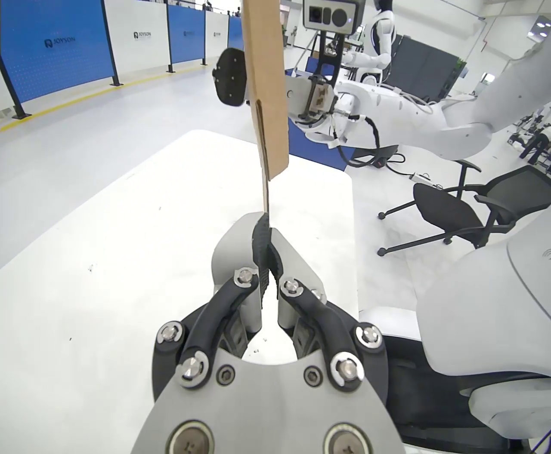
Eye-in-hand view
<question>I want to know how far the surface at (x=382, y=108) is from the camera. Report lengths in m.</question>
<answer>Roughly 0.313 metres.</answer>
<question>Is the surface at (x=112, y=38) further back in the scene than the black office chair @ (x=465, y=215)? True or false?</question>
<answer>True.</answer>
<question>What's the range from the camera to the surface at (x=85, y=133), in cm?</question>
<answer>Roughly 181.2 centimetres.</answer>
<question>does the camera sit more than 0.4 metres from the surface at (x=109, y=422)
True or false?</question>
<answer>False.</answer>
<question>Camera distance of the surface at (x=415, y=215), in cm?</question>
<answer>Roughly 189.3 centimetres.</answer>
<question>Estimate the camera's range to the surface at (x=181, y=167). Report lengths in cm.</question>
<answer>Roughly 56.4 centimetres.</answer>
